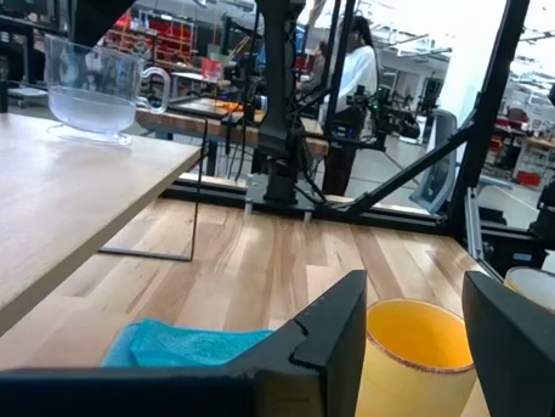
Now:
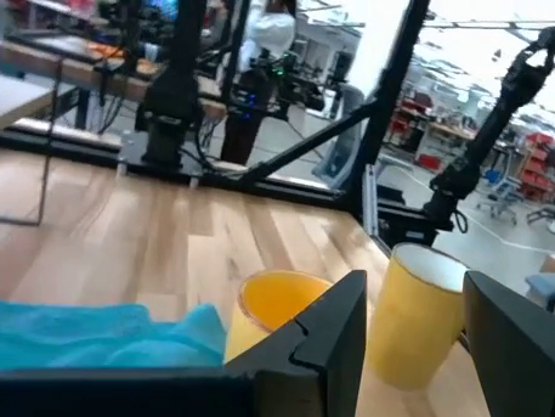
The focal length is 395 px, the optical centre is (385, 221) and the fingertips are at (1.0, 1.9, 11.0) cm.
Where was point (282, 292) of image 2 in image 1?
[399, 320]
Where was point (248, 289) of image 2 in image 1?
[370, 319]
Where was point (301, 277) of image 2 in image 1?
[413, 304]
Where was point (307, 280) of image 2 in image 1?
[419, 306]
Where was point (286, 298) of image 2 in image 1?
[403, 326]
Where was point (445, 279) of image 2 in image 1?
out of view
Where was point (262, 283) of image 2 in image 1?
[381, 312]
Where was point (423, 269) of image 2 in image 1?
[540, 294]
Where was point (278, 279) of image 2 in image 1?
[394, 307]
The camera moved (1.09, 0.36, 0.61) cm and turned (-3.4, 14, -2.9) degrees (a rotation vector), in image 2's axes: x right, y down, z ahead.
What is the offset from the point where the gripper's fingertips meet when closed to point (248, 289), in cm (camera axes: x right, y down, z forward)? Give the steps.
Same point in image 1: (370, 319)
Lens distortion: small
Corrected for the turn = (370, 319) rotated by (3.4, -14, 2.9) degrees = (267, 294)
Parallax in x = 267 - 248 = 19 px
Pixels from centre = 267 - 385 = -118 px
Depth = (focal length * move right - pixels from centre * move ahead) / parallax = (395 * 1.09 - (-118) * 0.61) / 19 = (430.55 - (-71.98)) / 19 = 502.53 / 19 = 26.4 cm
Right of the camera = (x - centre x) * depth / focal length = (248 - 385) * 26.4 / 395 = -9.2 cm
Down from the camera = (y - centre y) * depth / focal length = (289 - 221) * 26.4 / 395 = 4.5 cm
Offset = (right, down, depth) - fingertips = (-9.2, 4.5, 26.4) - (1.0, 1.9, 11.0) = (-10.2, 2.6, 15.4) cm
If I closed now, would that point be between the fingertips? no
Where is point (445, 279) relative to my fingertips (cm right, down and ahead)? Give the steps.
Same point in image 1: out of view, so can't triangulate
Depth by eye: about 37.2 cm
Right of the camera = (x - centre x) * depth / focal length = (445 - 385) * 37.2 / 395 = 5.7 cm
Down from the camera = (y - centre y) * depth / focal length = (279 - 221) * 37.2 / 395 = 5.5 cm
Offset = (right, down, depth) - fingertips = (5.7, 5.5, 37.2) - (1.0, 1.9, 11.0) = (4.7, 3.6, 26.2) cm
If I closed now, would that point be between the fingertips? no
